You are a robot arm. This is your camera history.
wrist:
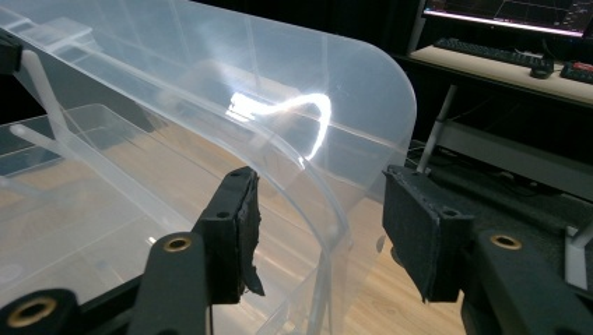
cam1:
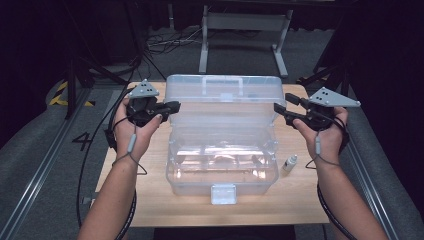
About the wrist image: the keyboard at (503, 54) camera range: 125 cm
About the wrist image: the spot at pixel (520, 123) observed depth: 159 cm
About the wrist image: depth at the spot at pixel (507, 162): 147 cm
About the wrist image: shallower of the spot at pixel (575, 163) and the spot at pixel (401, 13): the spot at pixel (575, 163)
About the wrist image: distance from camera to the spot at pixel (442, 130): 160 cm
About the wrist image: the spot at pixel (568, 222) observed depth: 157 cm
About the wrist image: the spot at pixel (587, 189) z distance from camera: 129 cm
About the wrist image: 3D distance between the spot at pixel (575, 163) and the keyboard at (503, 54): 57 cm
